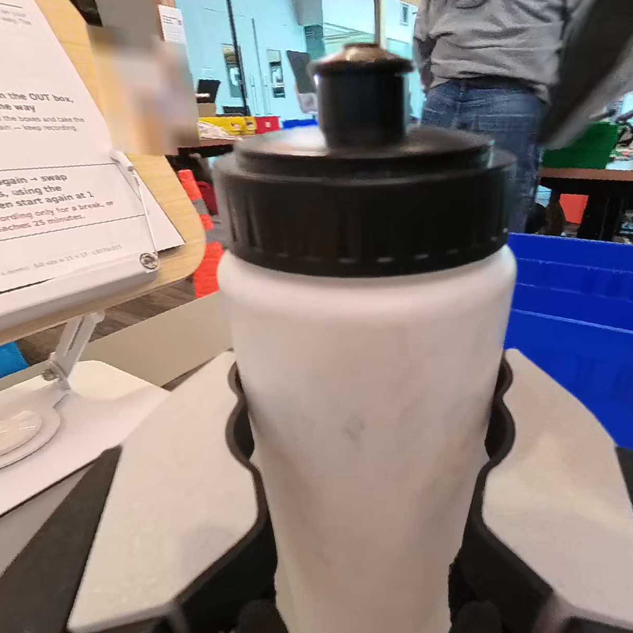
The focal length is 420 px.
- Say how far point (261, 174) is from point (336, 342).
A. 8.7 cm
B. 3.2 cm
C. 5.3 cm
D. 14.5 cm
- B. 3.2 cm
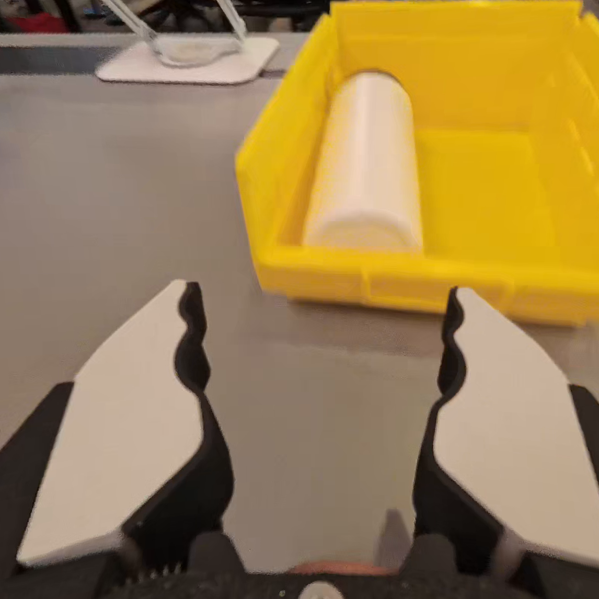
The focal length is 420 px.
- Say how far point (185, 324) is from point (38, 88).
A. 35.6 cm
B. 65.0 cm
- B. 65.0 cm
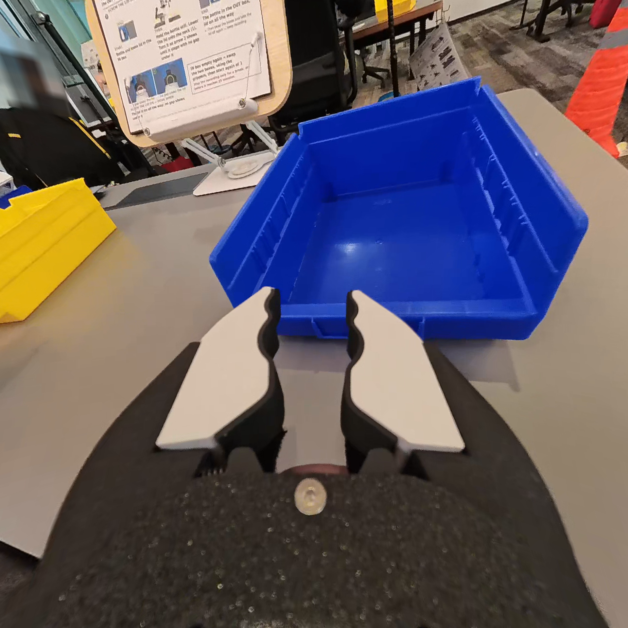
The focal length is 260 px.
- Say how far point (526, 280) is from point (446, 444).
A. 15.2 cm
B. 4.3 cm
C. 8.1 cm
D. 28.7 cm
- A. 15.2 cm
